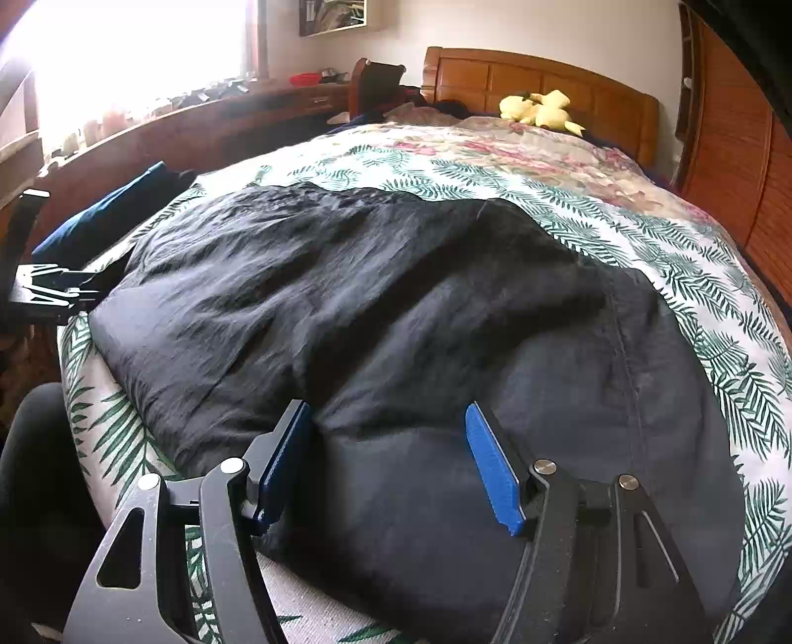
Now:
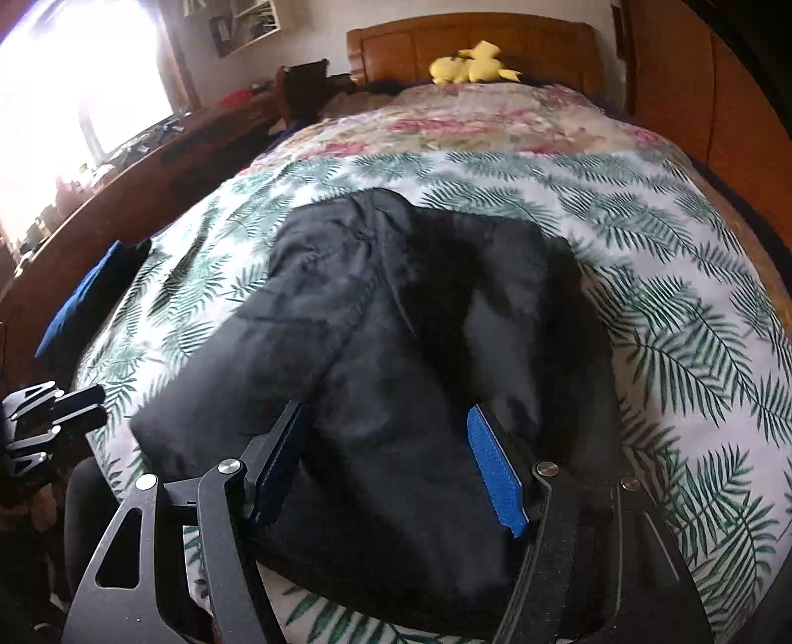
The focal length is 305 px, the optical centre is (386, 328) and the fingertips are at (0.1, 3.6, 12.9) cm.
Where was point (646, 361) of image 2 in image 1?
[708, 398]
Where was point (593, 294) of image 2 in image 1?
[664, 331]
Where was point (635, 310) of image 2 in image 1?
[701, 353]
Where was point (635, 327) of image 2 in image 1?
[702, 367]
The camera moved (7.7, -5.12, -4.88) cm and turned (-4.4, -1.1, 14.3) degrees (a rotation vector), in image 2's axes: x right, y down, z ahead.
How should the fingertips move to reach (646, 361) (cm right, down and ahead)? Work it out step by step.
In image 1: (708, 398)
Lens distortion: too large to triangulate
Estimated depth ≈ 18.6 cm
Right of the camera ≈ 21.9 cm
Down from the camera ≈ 2.8 cm
Offset = (right, down, depth) − fingertips = (21.9, 2.8, 18.6) − (0.1, 3.6, 12.9) = (21.8, -0.8, 5.7) cm
Between the fingers? no
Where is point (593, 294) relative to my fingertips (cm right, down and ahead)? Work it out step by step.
In image 1: (664, 331)
Lens distortion: too large to triangulate
Estimated depth ≈ 24.9 cm
Right of the camera ≈ 20.4 cm
Down from the camera ≈ -3.3 cm
Offset = (right, down, depth) − fingertips = (20.4, -3.3, 24.9) − (0.1, 3.6, 12.9) = (20.3, -6.9, 12.0) cm
Between the fingers? no
